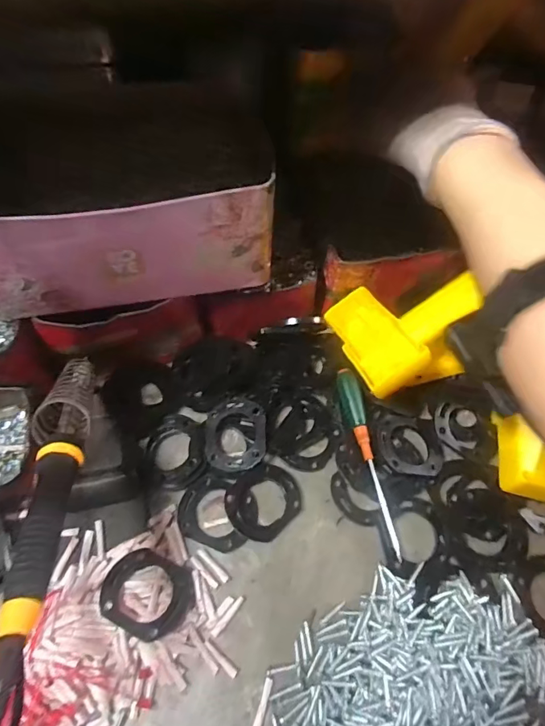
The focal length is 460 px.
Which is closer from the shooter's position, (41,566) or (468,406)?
(41,566)

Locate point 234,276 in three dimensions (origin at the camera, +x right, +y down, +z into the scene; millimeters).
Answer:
(-29, -65, 344)

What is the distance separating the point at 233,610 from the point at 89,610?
96 mm

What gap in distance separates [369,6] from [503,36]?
0.474 ft

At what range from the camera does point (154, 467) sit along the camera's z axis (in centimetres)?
36.0

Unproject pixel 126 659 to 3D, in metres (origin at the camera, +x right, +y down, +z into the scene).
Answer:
(-0.094, 0.191, 0.292)

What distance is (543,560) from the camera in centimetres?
33.0

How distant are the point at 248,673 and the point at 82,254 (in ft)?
0.95

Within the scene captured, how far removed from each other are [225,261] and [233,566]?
0.724ft

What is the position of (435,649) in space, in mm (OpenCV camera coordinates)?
(107, 188, 295)

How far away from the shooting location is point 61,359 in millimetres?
368

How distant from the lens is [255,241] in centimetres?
32.4

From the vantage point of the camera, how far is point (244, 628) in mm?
307

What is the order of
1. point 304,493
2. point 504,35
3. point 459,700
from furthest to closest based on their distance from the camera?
point 504,35 → point 304,493 → point 459,700

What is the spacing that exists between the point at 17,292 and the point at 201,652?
27.0 cm

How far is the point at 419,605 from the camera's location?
0.31 m

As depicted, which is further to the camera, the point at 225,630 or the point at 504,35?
the point at 504,35

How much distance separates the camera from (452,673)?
0.29m

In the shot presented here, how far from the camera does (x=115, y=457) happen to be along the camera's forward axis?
0.36 m

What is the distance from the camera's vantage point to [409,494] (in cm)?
36.0

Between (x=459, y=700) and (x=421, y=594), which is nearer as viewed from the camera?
(x=459, y=700)

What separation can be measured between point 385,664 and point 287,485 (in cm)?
13.3

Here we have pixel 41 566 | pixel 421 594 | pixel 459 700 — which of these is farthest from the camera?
pixel 421 594
